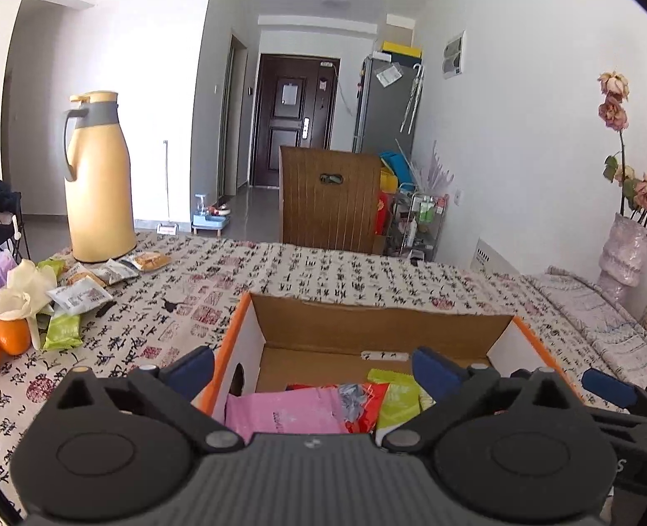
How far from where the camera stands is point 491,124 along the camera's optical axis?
137.0 cm

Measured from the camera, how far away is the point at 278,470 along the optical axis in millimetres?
48

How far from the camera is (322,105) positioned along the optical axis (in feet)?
13.667

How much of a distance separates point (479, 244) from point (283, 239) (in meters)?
1.012

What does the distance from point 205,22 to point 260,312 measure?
2.790 metres

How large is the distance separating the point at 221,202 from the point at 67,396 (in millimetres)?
3702

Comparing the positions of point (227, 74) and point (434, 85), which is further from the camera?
point (227, 74)

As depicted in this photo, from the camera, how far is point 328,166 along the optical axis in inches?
43.56

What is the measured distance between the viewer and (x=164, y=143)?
7.537 ft

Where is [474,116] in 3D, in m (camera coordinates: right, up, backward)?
(0.900, 0.877, -1.552)

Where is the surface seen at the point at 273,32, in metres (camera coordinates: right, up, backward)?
(-0.687, 3.359, -3.577)

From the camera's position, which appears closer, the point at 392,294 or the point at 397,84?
the point at 392,294

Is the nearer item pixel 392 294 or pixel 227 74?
pixel 392 294

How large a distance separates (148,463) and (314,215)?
1101 mm

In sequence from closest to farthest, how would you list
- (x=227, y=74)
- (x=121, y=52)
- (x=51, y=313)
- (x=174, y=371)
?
(x=174, y=371) → (x=51, y=313) → (x=121, y=52) → (x=227, y=74)

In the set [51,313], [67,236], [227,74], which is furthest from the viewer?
[227,74]

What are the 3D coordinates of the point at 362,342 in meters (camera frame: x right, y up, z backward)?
(0.044, -0.089, -0.343)

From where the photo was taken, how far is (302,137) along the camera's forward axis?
4.352 metres

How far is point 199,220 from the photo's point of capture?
2.633 meters

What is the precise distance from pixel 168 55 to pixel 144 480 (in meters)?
2.939

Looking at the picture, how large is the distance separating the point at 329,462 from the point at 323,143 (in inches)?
185.11

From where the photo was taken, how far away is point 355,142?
300.6 cm

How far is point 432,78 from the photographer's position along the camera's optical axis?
7.316 feet
